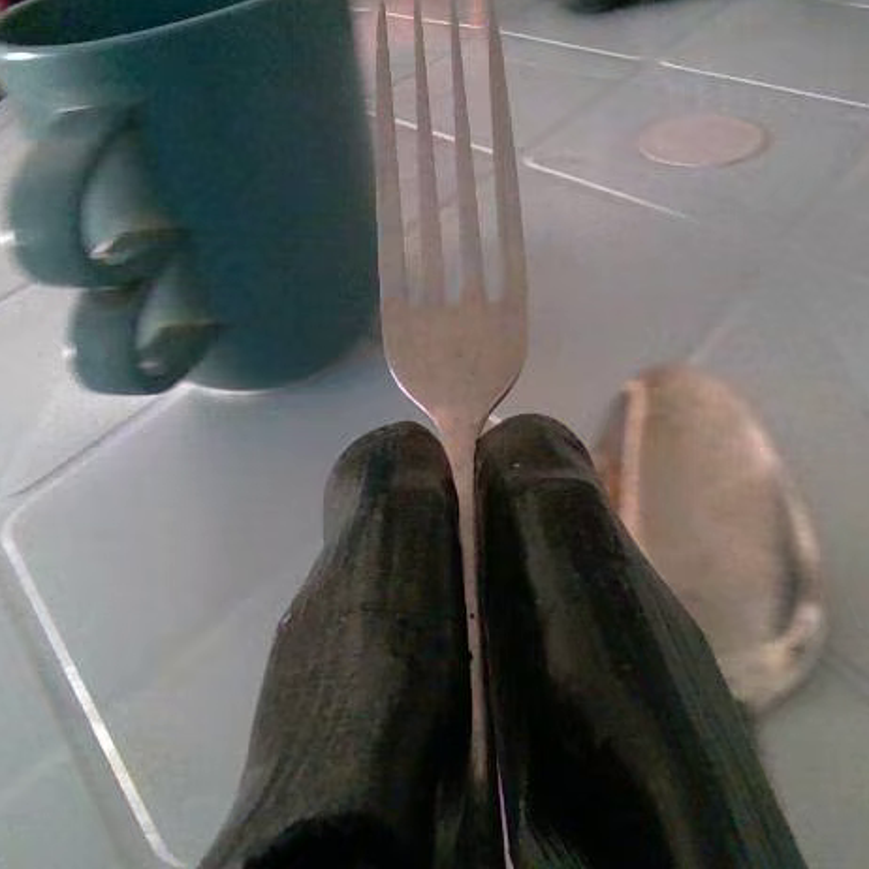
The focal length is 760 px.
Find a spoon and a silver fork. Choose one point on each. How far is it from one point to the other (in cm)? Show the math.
Spoon: pixel (717, 521), depth ≈ 12.9 cm
Silver fork: pixel (454, 348), depth ≈ 11.6 cm
Gap in the image plane ≈ 5.4 cm
Depth gap = 12.9 − 11.6 = 1.3 cm
Straight-line distance = √(gap in the image plane² + depth gap²) = √(5.4² + 1.3²) = 5.6 cm
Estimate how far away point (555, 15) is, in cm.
40.9
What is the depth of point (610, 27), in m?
0.379
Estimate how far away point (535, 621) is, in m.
0.064
